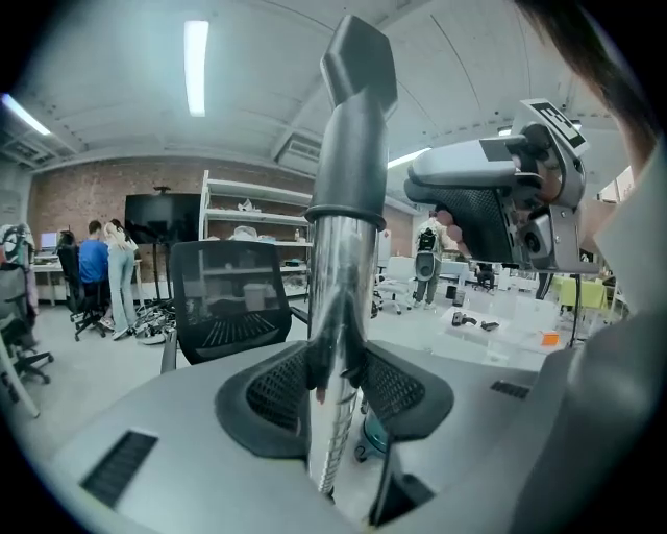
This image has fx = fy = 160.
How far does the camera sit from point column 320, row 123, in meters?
From the viewpoint of this photo, point column 320, row 123 is 2.096 m away.
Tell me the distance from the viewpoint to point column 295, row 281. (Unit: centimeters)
In this image, the depth of point column 295, row 281 is roughly 315.2 cm.
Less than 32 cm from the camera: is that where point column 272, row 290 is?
No.
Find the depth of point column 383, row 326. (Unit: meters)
Along the camera's viewing axis, point column 383, row 326 is 1.994 m out.
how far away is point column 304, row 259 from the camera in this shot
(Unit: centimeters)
Point column 304, row 259 sits 348.2 cm from the camera.
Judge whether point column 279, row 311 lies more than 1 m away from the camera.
No.
